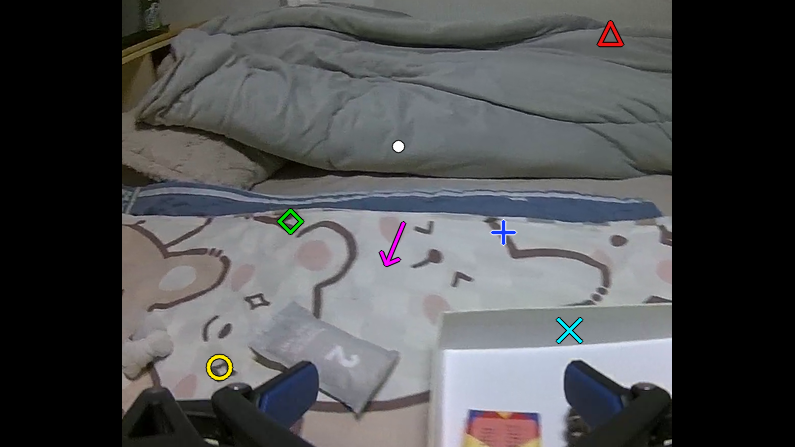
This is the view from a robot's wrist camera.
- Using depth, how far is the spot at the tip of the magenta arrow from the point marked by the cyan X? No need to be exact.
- 0.22 m
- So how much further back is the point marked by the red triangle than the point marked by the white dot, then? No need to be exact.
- 0.14 m
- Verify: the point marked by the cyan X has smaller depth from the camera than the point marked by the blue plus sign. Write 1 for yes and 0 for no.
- 1
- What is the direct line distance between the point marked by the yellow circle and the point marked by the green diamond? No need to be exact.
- 0.23 m
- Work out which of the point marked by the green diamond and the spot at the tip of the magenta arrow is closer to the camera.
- the spot at the tip of the magenta arrow
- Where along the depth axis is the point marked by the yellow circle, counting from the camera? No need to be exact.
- 0.35 m
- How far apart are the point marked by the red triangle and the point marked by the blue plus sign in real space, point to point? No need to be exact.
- 0.73 m
